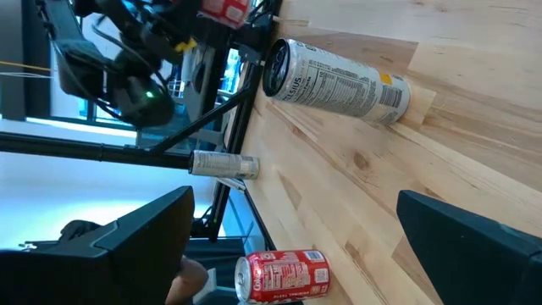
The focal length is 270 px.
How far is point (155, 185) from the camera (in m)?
3.302
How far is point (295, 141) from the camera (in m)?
0.526
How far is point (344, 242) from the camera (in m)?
0.370
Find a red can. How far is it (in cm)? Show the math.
Position in the image: (281, 276)
Edge pixels: (235, 278), (328, 276)
Apparent size = sqrt((328 - 235)^2 + (278 - 276)^2) = 93 px
Physical size: about 12.8 cm
Depth = focal length * physical size / apparent size = 270 * 12.8 / 93 = 37.2 cm
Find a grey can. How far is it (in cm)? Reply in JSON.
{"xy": [313, 79], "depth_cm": 24.9}
